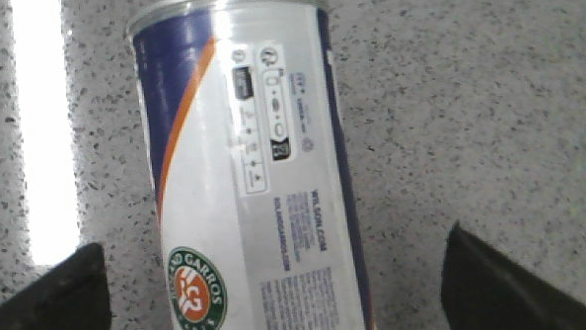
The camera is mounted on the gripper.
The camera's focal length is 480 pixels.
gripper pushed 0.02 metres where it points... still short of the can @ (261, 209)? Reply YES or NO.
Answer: YES
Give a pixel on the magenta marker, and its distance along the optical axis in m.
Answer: Not visible
